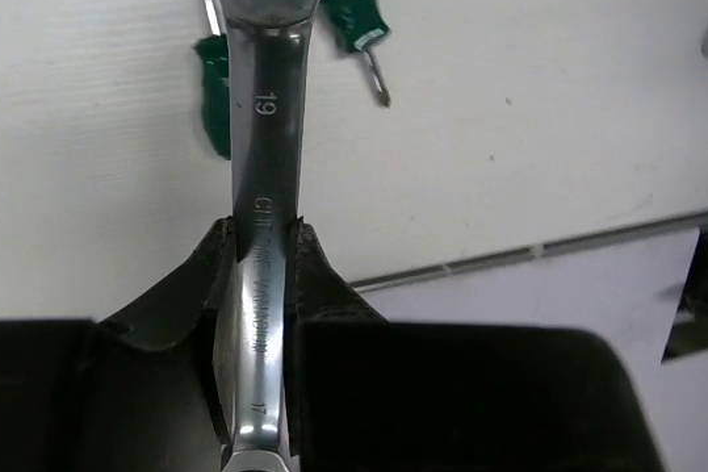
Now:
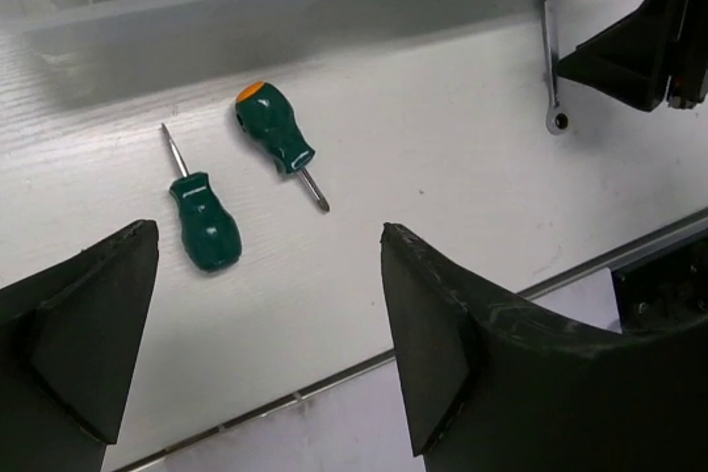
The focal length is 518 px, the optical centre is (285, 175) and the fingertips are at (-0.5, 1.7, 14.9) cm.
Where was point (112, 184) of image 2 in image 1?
[122, 26]
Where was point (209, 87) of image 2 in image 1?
out of view
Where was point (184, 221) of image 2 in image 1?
[207, 91]
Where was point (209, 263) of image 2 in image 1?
[226, 151]
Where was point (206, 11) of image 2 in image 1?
out of view
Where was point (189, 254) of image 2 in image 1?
[208, 133]
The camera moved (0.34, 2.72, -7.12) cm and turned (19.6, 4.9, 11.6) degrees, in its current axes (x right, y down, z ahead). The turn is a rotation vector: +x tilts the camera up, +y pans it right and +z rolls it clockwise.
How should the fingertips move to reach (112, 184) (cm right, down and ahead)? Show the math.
In image 1: (122, 26)
Lens distortion: small
Corrected for the turn = (122, 26) rotated by (-19.6, -4.9, -11.6) degrees = (68, 244)
Disparity in y = 244 - 184 = 60 px
Pixels from centre = 244 - 175 = 69 px
Depth = (focal length * move down - pixels from centre * move ahead) / disparity = (518 * 2.72 - 69 * (-7.12)) / 60 = (1408.96 - (-491.28)) / 60 = 1900.24 / 60 = 31.7 cm
Right of the camera = (x - centre x) * depth / focal length = (112 - 285) * 31.7 / 518 = -10.6 cm
Down from the camera = (y - centre y) * depth / focal length = (184 - 175) * 31.7 / 518 = 0.6 cm
From the fingertips = (right, down, depth) - fingertips = (-10.6, 0.6, 31.7) - (-0.5, 1.7, 14.9) = (-10.1, -1.1, 16.8) cm
Between the fingers? no
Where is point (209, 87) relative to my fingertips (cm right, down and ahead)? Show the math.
In image 1: out of view, so can't triangulate
Depth by eye ≈ 33.8 cm
Right of the camera = (x - centre x) * depth / focal length = (209 - 285) * 33.8 / 518 = -5.0 cm
Down from the camera = (y - centre y) * depth / focal length = (87 - 175) * 33.8 / 518 = -5.7 cm
From the fingertips = (right, down, depth) - fingertips = (-5.0, -5.7, 33.8) - (-0.5, 1.7, 14.9) = (-4.5, -7.4, 18.9) cm
Between the fingers? no
